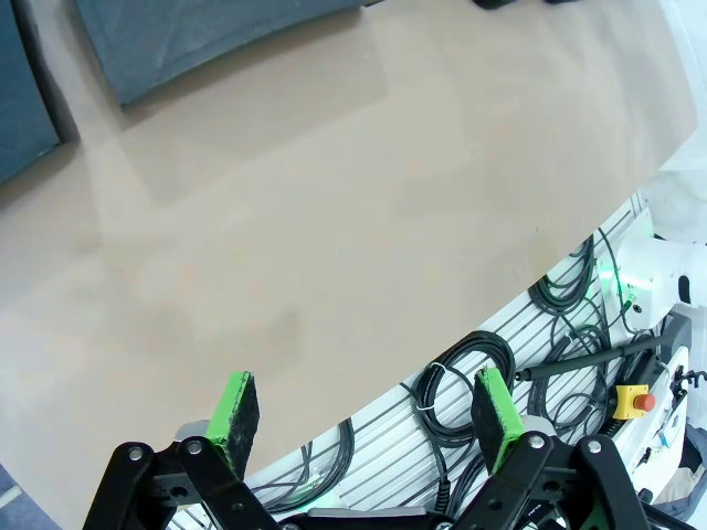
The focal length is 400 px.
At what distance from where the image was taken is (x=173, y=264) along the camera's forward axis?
283mm

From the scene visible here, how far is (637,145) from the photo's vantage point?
46.1 cm

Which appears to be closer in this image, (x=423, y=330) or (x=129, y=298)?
(x=129, y=298)

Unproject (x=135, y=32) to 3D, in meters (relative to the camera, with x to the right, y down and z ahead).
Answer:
(-0.135, -0.146, 0.189)

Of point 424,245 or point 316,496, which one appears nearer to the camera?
point 424,245

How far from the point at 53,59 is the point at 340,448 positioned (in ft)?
1.799

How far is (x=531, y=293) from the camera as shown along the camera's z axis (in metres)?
0.595

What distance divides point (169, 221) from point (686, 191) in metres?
1.786

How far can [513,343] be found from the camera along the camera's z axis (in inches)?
23.56

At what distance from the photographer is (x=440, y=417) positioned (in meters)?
0.566

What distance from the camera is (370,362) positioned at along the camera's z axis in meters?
0.350

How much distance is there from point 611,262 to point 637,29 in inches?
17.31

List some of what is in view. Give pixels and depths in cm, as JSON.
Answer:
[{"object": "stand", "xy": [221, 33], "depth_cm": 21.5}]

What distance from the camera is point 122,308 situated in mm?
272

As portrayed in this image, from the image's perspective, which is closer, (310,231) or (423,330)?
(310,231)

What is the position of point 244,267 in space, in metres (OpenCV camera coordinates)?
(-0.084, -0.001, 0.302)

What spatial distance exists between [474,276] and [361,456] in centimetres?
31.7

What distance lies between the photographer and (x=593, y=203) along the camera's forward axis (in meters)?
0.432
